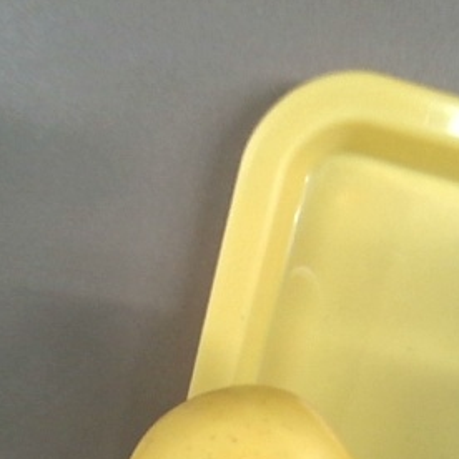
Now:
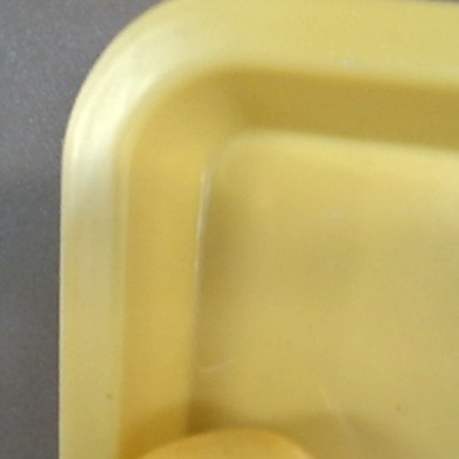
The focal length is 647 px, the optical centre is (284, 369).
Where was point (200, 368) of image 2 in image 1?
[282, 307]
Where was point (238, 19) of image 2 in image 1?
[359, 84]
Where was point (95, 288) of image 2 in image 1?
[230, 244]
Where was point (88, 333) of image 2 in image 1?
[219, 274]
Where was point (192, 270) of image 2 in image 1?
[288, 239]
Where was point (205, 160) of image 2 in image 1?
[311, 167]
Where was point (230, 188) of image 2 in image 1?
[324, 188]
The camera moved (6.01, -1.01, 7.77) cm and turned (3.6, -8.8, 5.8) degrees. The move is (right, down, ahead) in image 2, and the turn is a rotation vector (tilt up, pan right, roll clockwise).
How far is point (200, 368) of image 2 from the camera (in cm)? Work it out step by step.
In image 1: (282, 307)
Lens distortion: small
With the camera's turn undone = (282, 307) rotated by (-3.6, 8.8, -5.8) degrees = (378, 343)
Parallax in x = 378 - 200 = 178 px
Pixels from centre = 378 - 284 = 94 px
Depth = (focal length * move right - pixels from centre * move ahead) / parallax = (647 * 6.01 - 94 * 7.77) / 178 = (3888.47 - 730.38) / 178 = 3158.09 / 178 = 17.7 cm
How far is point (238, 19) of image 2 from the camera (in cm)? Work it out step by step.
In image 1: (359, 84)
Lens distortion: small
With the camera's turn undone = (359, 84) rotated by (-3.6, 8.8, -5.8) degrees = (431, 113)
Parallax in x = 431 - 238 = 193 px
Pixels from centre = 431 - 284 = 147 px
Depth = (focal length * move right - pixels from centre * move ahead) / parallax = (647 * 6.01 - 147 * 7.77) / 193 = (3888.47 - 1142.19) / 193 = 2746.28 / 193 = 14.2 cm
